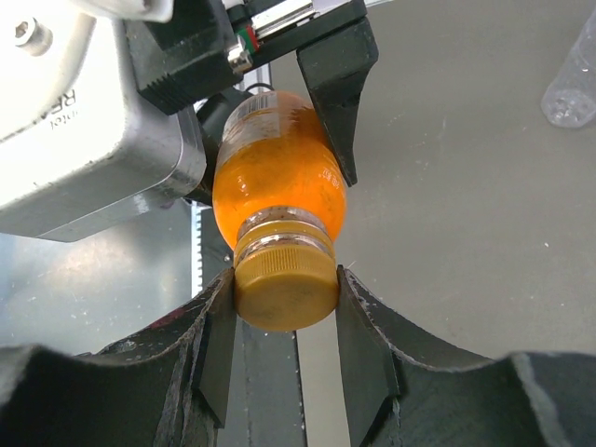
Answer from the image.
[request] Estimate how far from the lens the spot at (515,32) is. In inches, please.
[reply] 18.9 inches
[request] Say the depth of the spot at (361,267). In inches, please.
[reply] 16.9 inches
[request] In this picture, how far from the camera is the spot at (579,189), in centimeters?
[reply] 39.9 centimeters
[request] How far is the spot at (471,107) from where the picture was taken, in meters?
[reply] 0.460 meters
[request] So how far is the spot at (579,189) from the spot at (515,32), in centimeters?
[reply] 23.3 centimeters
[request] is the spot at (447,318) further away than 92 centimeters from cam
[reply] no
